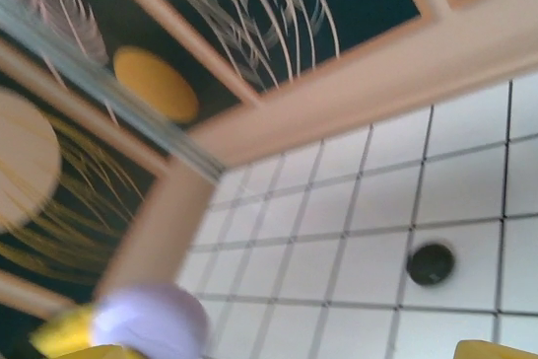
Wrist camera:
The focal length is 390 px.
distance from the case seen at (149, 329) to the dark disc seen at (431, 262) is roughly 322 millimeters
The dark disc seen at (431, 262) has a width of 51 millimeters.
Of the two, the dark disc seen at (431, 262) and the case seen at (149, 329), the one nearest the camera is the case.
